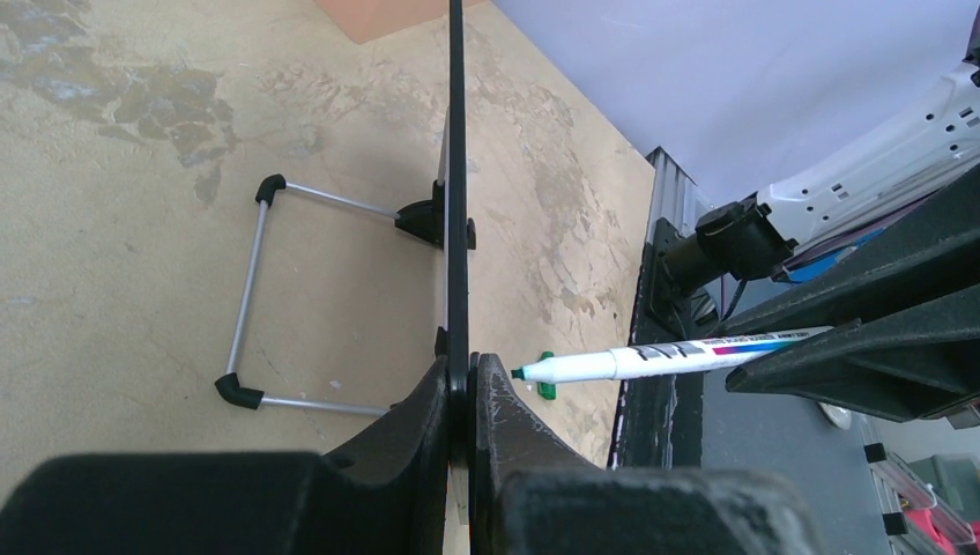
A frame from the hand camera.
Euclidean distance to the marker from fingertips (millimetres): 68
